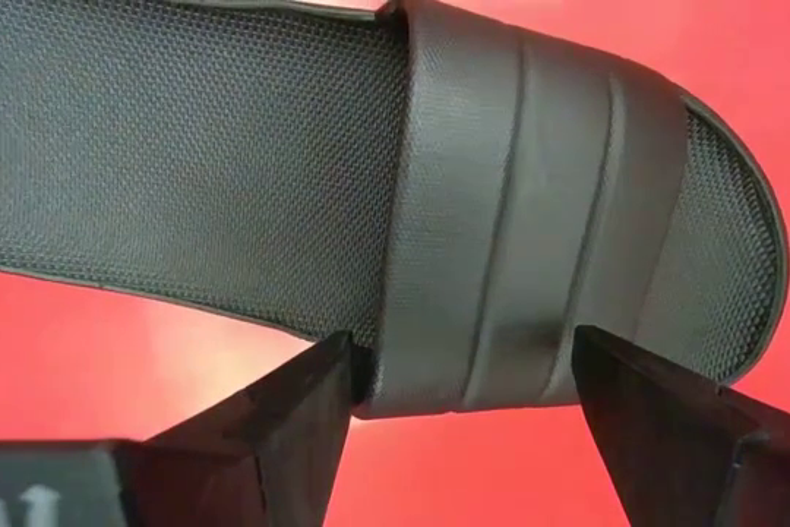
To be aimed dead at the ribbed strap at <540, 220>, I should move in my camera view up.
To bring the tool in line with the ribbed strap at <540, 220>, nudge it right.
